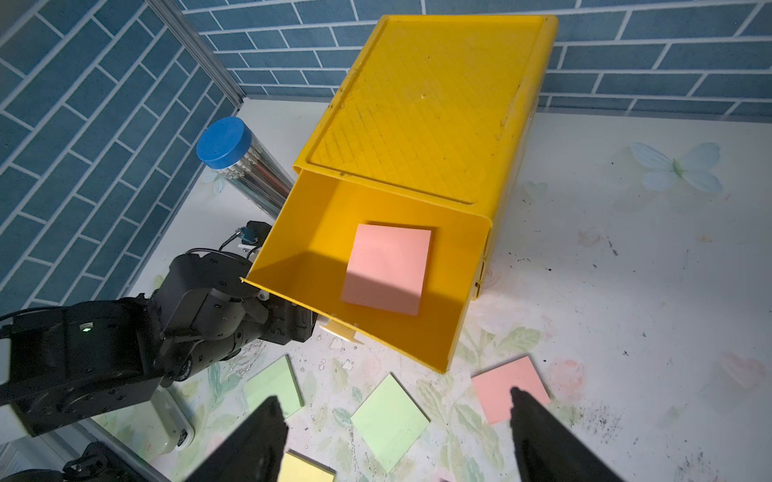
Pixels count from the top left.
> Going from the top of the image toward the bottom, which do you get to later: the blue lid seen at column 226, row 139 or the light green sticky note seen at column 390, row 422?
the light green sticky note
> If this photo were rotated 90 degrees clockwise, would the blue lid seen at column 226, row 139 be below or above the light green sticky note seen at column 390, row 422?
above
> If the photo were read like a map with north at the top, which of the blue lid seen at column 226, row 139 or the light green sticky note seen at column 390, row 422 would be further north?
the blue lid
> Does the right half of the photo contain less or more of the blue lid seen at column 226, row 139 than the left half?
less
